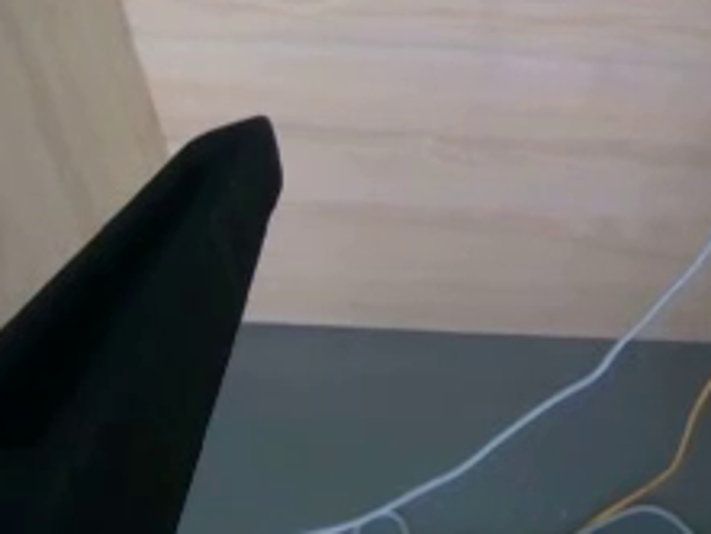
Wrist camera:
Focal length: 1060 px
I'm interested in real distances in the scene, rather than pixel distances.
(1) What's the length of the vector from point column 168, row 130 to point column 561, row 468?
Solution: Measured point to point, point column 168, row 130 and point column 561, row 468 are 0.59 metres apart.
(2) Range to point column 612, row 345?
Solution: Point column 612, row 345 lies at roughly 1.37 metres from the camera.
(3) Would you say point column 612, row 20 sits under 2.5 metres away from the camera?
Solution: yes
